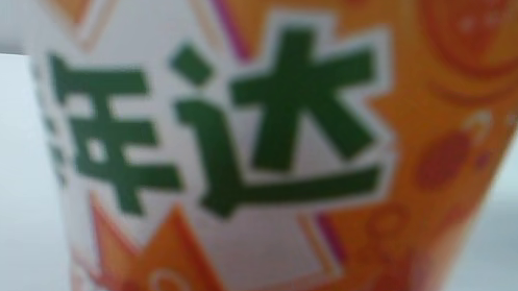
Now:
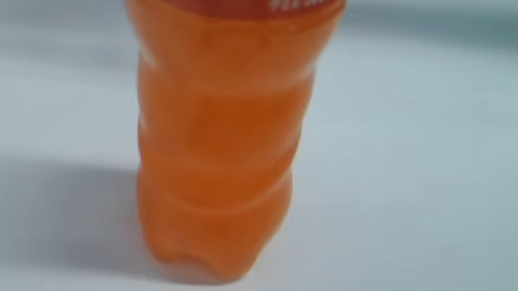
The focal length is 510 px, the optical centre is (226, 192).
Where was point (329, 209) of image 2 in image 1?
out of view
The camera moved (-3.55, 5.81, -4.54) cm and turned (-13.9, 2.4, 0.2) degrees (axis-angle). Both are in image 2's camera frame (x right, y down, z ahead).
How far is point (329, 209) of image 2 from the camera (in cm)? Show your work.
In image 1: out of view, so can't triangulate
Estimated depth ≈ 21.5 cm
